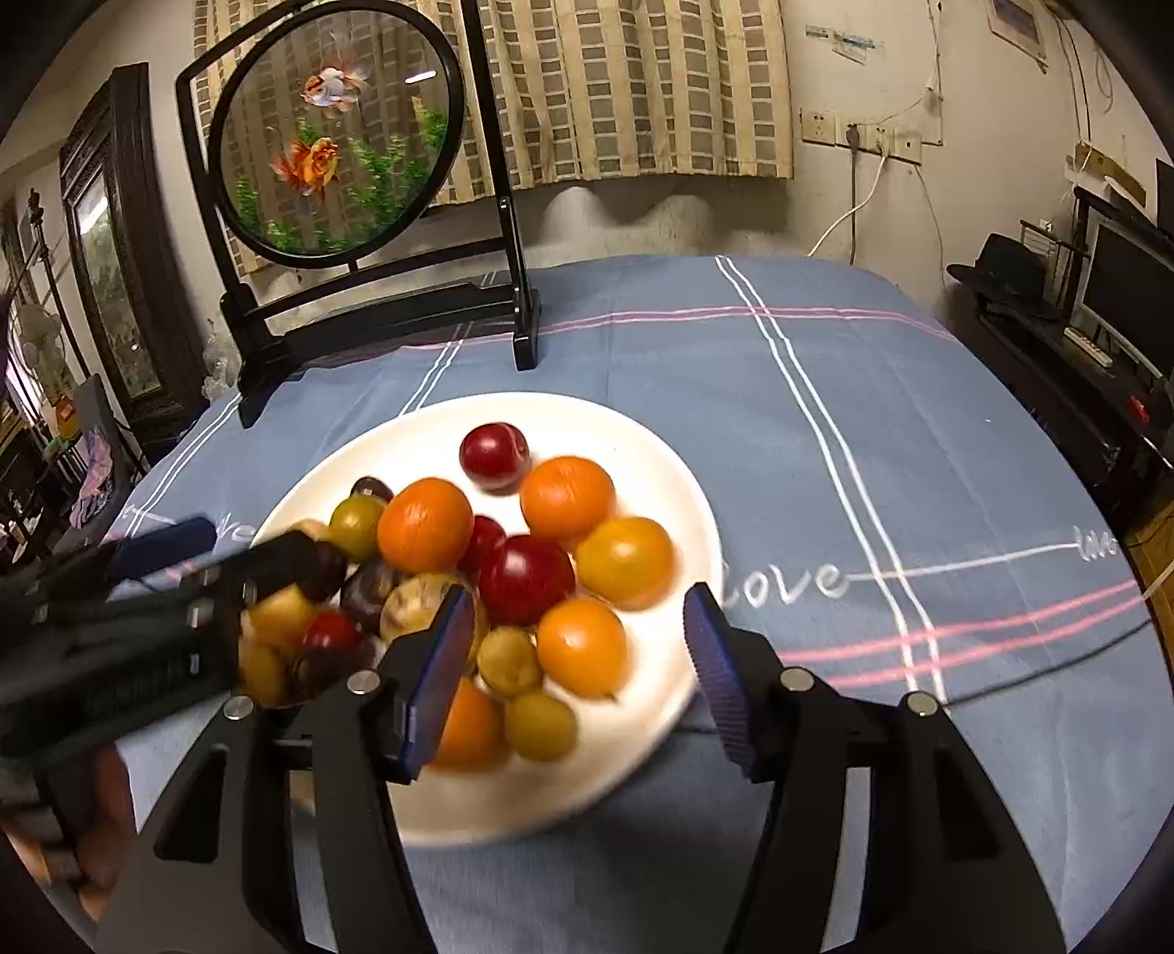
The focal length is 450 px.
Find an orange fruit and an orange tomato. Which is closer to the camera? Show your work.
Orange fruit: pixel (425, 525), depth ≈ 17.4 cm
Orange tomato: pixel (569, 494), depth ≈ 19.9 cm
Compare the depths: 17.4 < 19.9
Closer: orange fruit
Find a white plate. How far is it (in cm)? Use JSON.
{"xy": [523, 796], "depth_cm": 12.5}
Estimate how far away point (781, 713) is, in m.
0.070
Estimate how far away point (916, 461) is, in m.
0.222
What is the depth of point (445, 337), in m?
0.465
